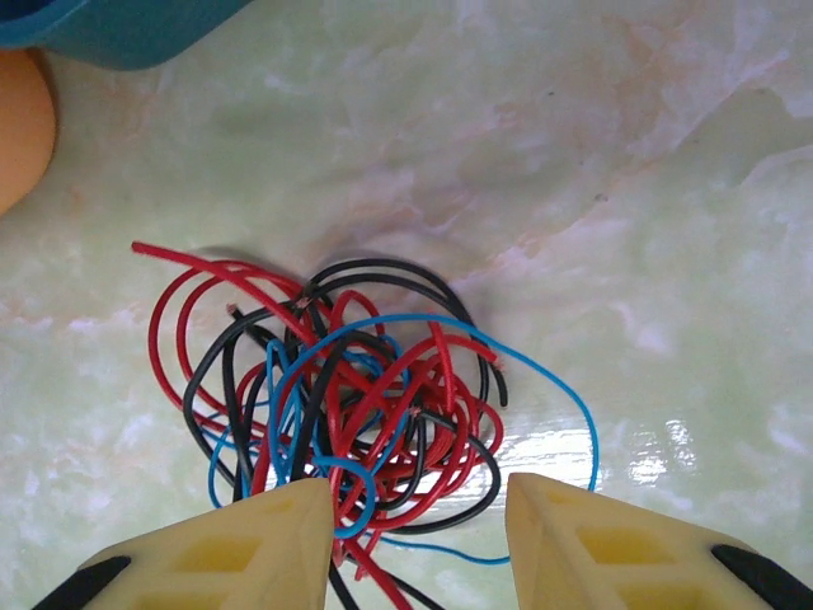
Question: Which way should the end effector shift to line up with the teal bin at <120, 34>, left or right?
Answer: left

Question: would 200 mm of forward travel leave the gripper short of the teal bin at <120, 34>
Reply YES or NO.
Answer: NO

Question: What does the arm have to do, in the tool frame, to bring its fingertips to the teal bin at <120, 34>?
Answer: left: 96 mm, up: 85 mm and forward: 111 mm

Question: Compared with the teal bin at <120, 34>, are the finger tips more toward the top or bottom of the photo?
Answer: bottom

